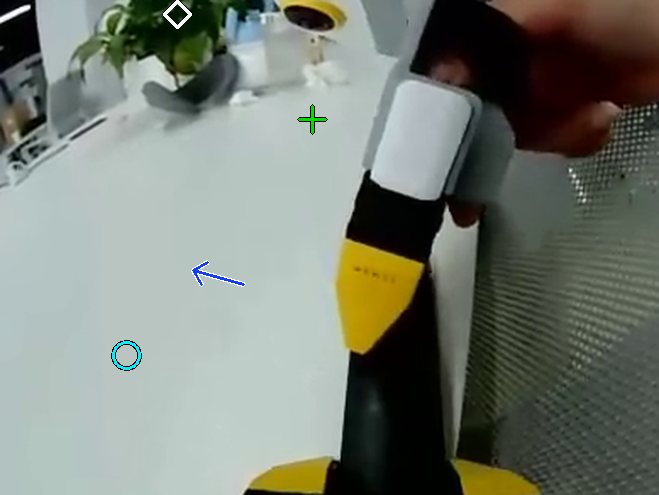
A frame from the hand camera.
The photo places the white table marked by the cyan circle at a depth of 0.179 meters.
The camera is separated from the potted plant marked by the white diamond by 0.487 meters.
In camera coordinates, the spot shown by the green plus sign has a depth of 0.429 meters.
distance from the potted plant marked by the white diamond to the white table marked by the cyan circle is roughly 0.578 meters
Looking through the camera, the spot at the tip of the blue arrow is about 0.228 meters away.
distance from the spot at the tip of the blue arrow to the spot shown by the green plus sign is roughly 0.273 meters
